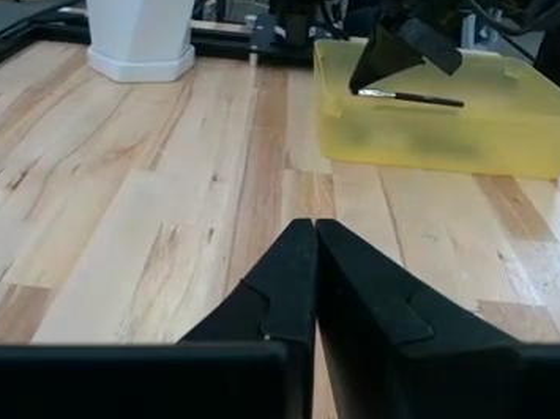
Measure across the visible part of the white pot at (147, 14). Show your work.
Physical size ≈ 11.9 cm
Edges: (89, 14), (191, 14)
Size in pixels = 191 − 89 = 102 px
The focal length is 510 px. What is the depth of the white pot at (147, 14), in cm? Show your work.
Distance from the camera = focal length × physical size ÷ size in pixels = 510 × 11.9 ÷ 102 = 59.5 cm
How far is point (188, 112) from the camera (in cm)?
55.6
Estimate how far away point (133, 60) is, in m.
0.603
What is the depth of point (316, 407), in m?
0.258
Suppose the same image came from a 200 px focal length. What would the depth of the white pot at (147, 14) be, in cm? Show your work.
Distance from the camera = focal length × physical size ÷ size in pixels = 200 × 11.9 ÷ 102 = 23.3 cm
